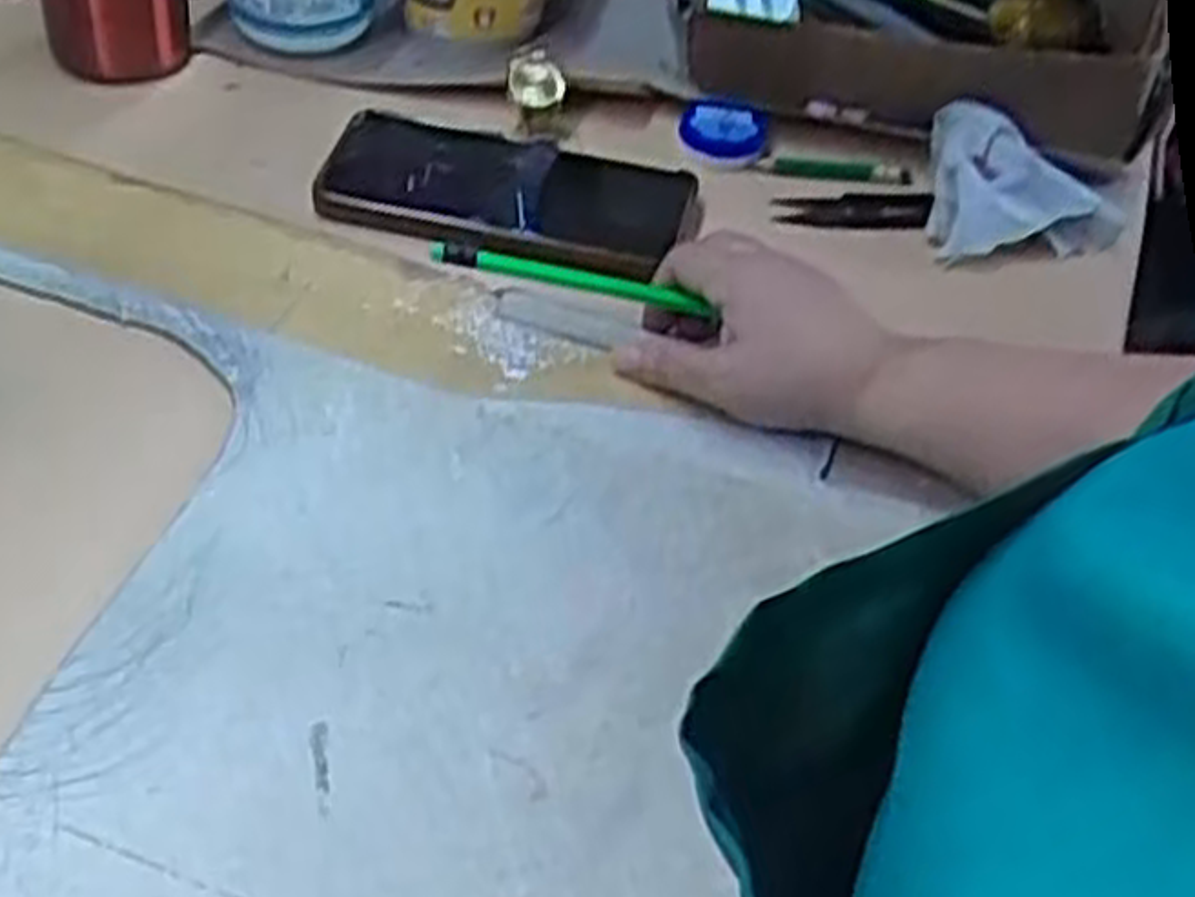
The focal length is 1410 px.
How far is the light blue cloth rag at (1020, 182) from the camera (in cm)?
65.8
